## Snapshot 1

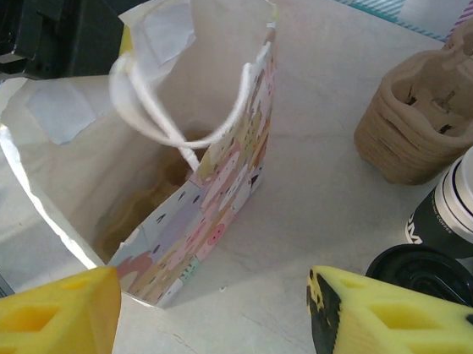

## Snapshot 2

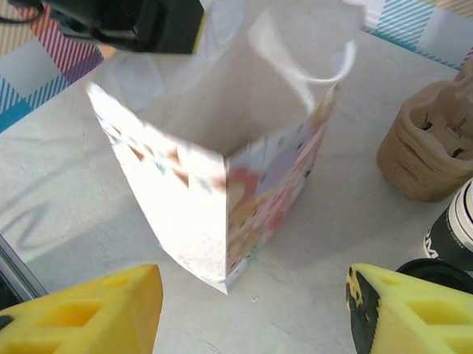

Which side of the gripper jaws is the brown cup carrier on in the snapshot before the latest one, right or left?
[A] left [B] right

B

